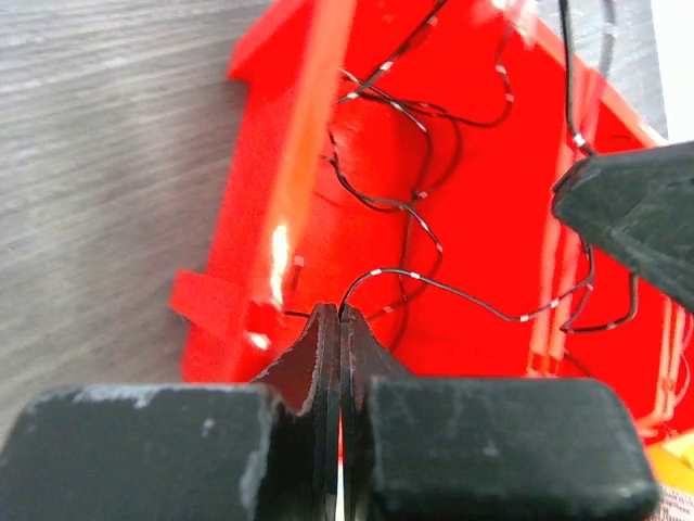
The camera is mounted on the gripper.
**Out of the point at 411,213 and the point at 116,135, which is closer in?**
the point at 116,135

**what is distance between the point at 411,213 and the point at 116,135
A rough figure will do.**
about 133 mm

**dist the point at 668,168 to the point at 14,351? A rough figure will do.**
about 177 mm

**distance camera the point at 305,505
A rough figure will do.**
about 60 mm

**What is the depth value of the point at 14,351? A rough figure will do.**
about 133 mm

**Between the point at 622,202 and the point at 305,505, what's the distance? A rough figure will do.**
about 76 mm

